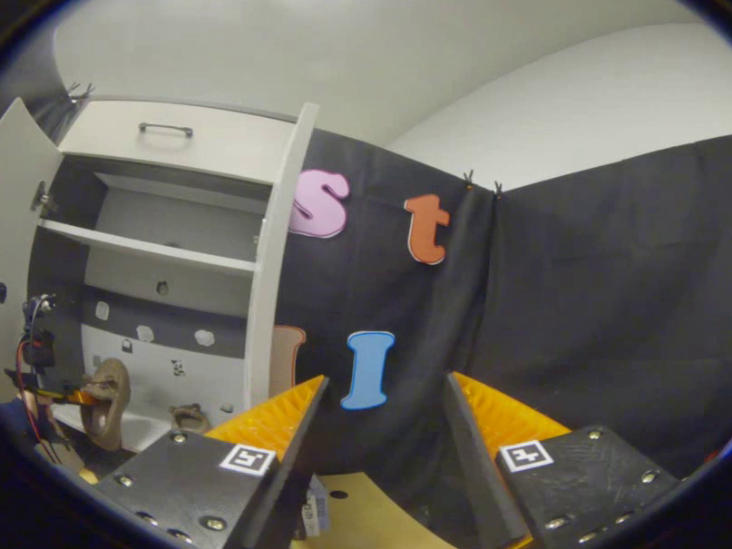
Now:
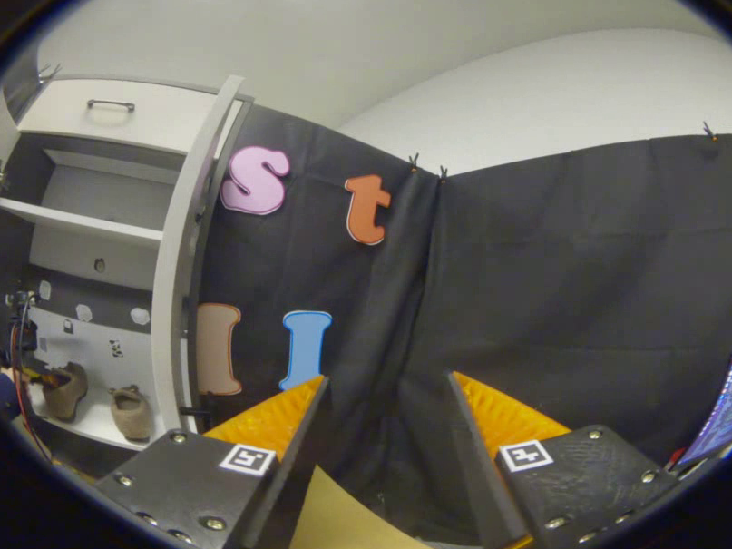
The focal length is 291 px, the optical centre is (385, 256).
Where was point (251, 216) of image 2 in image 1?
[315, 239]
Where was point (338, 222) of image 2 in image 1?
[399, 243]
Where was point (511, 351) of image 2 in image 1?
[570, 367]
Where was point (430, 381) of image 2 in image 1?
hidden
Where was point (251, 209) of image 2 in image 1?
[314, 232]
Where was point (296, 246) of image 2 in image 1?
[359, 267]
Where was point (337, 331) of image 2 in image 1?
[400, 350]
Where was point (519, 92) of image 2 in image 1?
[561, 101]
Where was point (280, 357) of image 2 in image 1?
[343, 376]
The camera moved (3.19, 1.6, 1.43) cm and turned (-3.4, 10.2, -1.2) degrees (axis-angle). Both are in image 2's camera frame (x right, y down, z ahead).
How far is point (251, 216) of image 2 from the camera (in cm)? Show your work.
Match in image 1: (315, 239)
Lens distortion: too large to triangulate
Depth: about 74.1 cm
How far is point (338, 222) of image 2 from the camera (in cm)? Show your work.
Match in image 1: (399, 243)
Lens distortion: small
Without the rotation = (399, 243) rotated by (3.4, -10.2, 1.2) degrees = (347, 225)
Disparity in x = 347 - 338 = 9 px, too small to triangulate
Depth: about 89.6 cm
